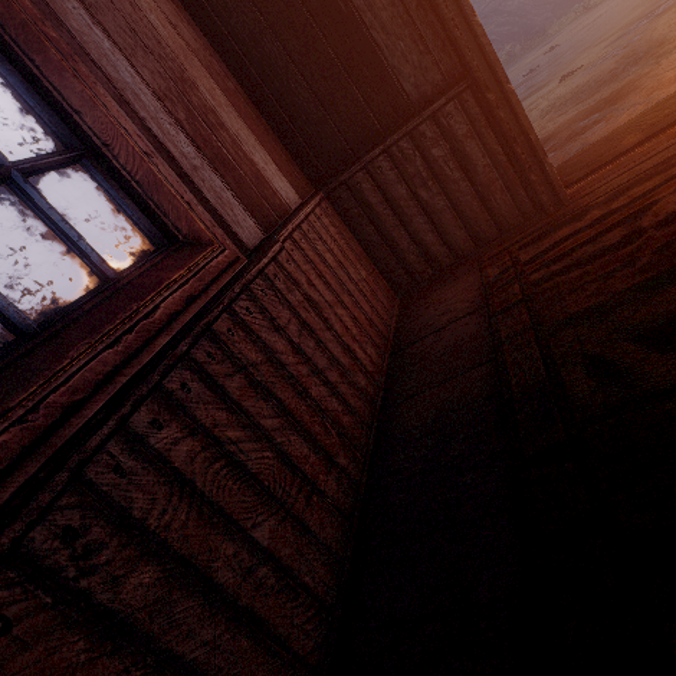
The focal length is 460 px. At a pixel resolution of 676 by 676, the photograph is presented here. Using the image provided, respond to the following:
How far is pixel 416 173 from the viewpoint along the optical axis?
2626 millimetres

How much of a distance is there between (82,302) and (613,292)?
1649 mm

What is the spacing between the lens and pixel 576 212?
7.66 feet

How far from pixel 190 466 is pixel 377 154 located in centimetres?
210

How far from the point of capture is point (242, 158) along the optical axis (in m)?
2.22

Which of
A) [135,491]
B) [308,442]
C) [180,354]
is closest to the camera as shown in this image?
[135,491]

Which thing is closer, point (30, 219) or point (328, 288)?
point (328, 288)

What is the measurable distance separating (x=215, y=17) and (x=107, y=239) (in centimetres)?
2940

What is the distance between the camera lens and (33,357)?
3.02 ft

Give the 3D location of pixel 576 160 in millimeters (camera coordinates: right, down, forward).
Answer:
(1475, -1090, 2863)

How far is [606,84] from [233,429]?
962 cm

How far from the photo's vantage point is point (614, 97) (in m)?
7.15

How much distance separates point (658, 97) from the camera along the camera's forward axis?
589 centimetres

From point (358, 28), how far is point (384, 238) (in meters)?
1.06

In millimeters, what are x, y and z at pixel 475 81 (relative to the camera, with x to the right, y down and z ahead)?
(684, -1263, 2328)

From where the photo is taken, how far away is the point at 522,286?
2057 millimetres

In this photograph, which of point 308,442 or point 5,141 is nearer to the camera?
point 308,442

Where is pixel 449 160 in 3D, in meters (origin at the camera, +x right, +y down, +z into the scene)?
(0.61, -0.97, 2.56)

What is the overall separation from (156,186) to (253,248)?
1.65ft

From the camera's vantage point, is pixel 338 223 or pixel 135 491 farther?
pixel 338 223

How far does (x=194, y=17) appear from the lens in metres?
2.52

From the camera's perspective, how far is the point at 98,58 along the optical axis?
1.68 metres

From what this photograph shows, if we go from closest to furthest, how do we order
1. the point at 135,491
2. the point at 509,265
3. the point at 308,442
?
1. the point at 135,491
2. the point at 308,442
3. the point at 509,265
